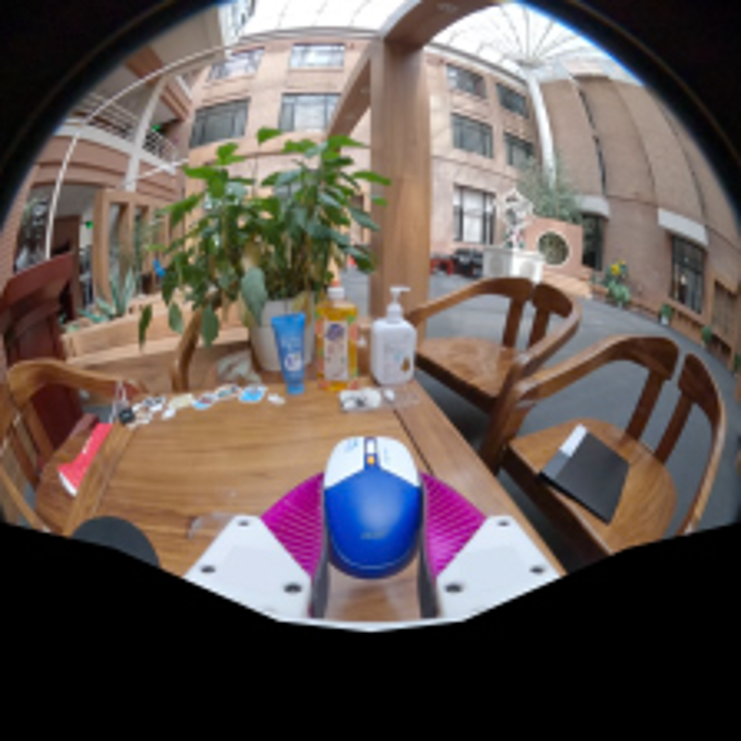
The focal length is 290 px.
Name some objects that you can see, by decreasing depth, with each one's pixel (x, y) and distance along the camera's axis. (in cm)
- wooden chair: [478, 368], 107.8 cm
- green potted plant: [269, 246], 89.7 cm
- white pump bottle: [392, 339], 56.9 cm
- small sticker: [253, 395], 56.0 cm
- black notebook: [583, 468], 52.9 cm
- small sticker: [203, 401], 52.9 cm
- blue tube: [289, 329], 52.8 cm
- yellow liquid bottle: [335, 319], 52.5 cm
- small sticker: [180, 401], 52.0 cm

